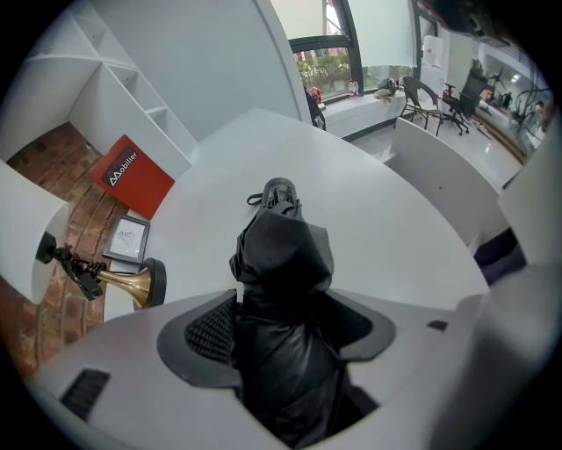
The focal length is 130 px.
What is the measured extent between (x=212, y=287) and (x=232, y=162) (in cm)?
29.2

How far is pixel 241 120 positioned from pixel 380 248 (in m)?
0.723

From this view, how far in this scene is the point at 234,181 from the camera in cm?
25.9

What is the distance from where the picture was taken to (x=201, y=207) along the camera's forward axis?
25.8 cm

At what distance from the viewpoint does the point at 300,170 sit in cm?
21.0

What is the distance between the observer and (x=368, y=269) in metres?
0.112

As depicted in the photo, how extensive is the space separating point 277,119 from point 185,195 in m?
0.377

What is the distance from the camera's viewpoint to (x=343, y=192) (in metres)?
0.162

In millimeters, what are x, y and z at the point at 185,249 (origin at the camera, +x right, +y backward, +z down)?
(-176, -213, 46)

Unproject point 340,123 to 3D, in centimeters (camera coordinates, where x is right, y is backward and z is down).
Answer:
(60.8, -109.7, -103.3)

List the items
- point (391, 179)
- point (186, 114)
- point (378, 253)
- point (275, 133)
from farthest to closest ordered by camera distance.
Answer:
point (186, 114) > point (275, 133) > point (391, 179) > point (378, 253)

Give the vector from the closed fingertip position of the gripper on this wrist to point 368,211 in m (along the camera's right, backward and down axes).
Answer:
(0.096, -0.030, -0.069)

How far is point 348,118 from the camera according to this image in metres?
1.071

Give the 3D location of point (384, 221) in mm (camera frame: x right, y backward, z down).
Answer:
(117, -128, -3)

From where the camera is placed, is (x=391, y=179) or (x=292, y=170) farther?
(x=292, y=170)

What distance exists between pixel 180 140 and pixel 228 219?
67.8 centimetres

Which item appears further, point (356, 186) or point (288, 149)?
point (288, 149)

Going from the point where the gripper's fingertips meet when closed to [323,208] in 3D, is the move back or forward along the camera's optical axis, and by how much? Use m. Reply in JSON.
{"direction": "forward", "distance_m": 0.051}

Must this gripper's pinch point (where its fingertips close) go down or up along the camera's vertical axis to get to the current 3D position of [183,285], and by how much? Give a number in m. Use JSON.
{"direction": "down", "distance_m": 0.045}

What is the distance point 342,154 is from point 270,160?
0.136 meters

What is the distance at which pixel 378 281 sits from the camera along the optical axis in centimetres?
10.4

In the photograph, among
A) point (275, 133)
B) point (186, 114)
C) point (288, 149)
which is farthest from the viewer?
point (186, 114)

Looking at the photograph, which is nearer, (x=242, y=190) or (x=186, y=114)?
(x=242, y=190)

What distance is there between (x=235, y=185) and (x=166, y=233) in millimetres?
218

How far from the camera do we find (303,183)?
0.193 metres

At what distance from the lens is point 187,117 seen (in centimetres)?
62.6

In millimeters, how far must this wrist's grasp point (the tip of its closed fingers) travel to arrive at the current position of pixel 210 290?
118
